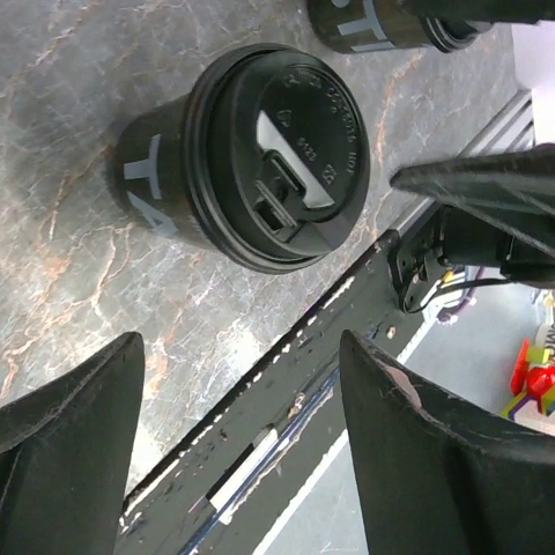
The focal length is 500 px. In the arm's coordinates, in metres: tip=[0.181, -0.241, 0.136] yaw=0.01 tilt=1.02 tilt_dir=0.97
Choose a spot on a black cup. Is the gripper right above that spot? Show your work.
Black cup: at (243, 162)
Where the gripper would land: (59, 297)
Gap right in the image ≈ 0.022 m
Gap up in the image ≈ 0.056 m
Image right, in the arm's axes = (cos(yaw), sin(yaw)) = (cos(0.01), sin(0.01)) = (1.000, 0.010)
Image up, in the arm's axes = (-sin(yaw), cos(yaw)) = (-0.010, 1.000)
Move = gap right * image right + gap up * image up = 0.022 * (1.000, 0.010) + 0.056 * (-0.010, 1.000) = (0.021, 0.056) m
Target = tip + move = (0.181, -0.241) + (0.021, 0.056) = (0.202, -0.185) m
Distance to move = sqrt(0.021^2 + 0.056^2) = 0.060 m
Lined up (within 0.02 m)? 0.060 >= 0.02, so no
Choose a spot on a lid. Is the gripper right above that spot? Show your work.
Lid: at (287, 138)
Where the gripper would land: (59, 297)
Gap right in the image ≈ 0.045 m
Gap up in the image ≈ 0.067 m
Image right, in the arm's axes = (cos(yaw), sin(yaw)) = (cos(0.01), sin(0.01)) = (1.000, 0.010)
Image up, in the arm's axes = (-sin(yaw), cos(yaw)) = (-0.010, 1.000)
Move = gap right * image right + gap up * image up = 0.045 * (1.000, 0.010) + 0.067 * (-0.010, 1.000) = (0.044, 0.067) m
Target = tip + move = (0.181, -0.241) + (0.044, 0.067) = (0.225, -0.174) m
Distance to move = sqrt(0.044^2 + 0.067^2) = 0.080 m
Lined up (within 0.02 m)? 0.080 >= 0.02, so no
